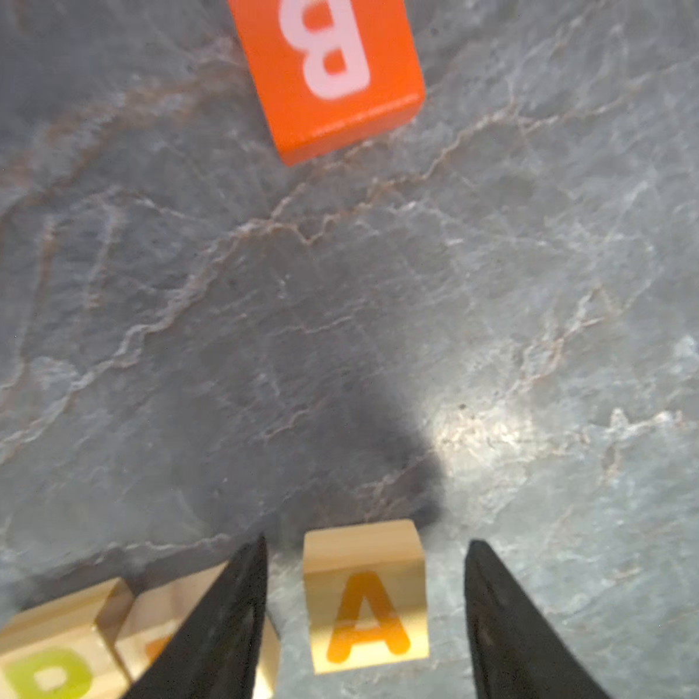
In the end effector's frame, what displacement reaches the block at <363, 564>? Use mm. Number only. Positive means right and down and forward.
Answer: [3, -2, -1]
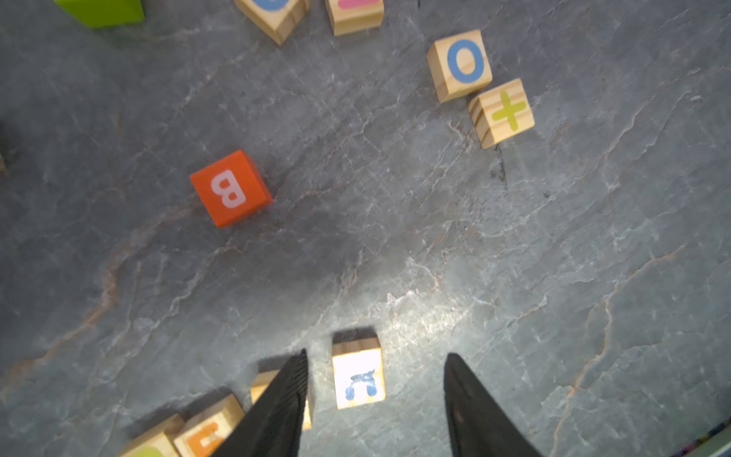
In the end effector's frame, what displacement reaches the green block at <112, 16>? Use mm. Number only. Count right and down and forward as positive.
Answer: [-133, -119, 104]
